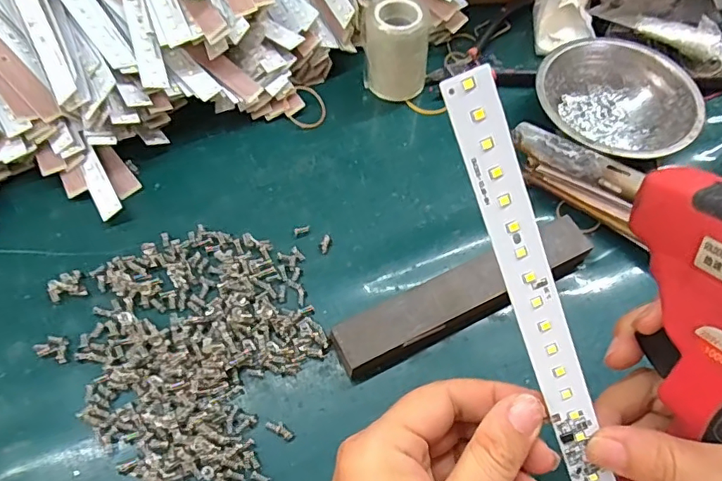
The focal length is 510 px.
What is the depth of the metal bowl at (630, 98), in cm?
41.7
